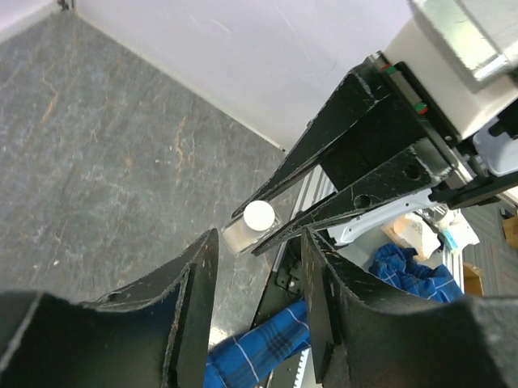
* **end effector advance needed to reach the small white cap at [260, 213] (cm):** 1.3
